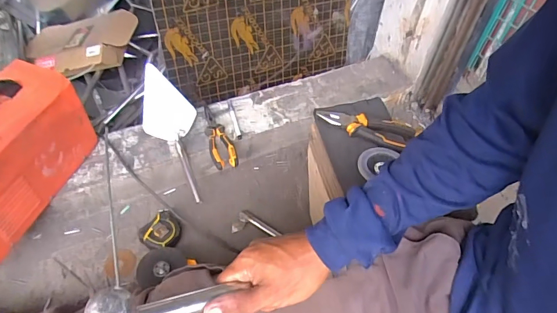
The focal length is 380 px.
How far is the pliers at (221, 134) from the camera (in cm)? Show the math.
Edges: (205, 104), (220, 170)
Physical size parallel to the image plane ≈ 16.1 cm
Size in pixels = √((220 - 205)² + (170 - 104)²) = 68 px
Distance from the camera = focal length × physical size / size in pixels = 380 × 16.1 / 68 = 90.0 cm
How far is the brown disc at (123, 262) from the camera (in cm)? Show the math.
Edges: (104, 264), (136, 263)
Physical size parallel to the image plane ≈ 7.0 cm
Size in pixels = √((136 - 104)² + (264 - 263)²) = 32 px
Distance from the camera = focal length × physical size / size in pixels = 380 × 7.0 / 32 = 83.1 cm
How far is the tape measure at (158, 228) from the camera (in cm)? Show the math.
Edges: (139, 230), (181, 230)
Physical size parallel to the image plane ≈ 9.4 cm
Size in pixels = 181 - 139 = 42 px
Distance from the camera = focal length × physical size / size in pixels = 380 × 9.4 / 42 = 85.0 cm
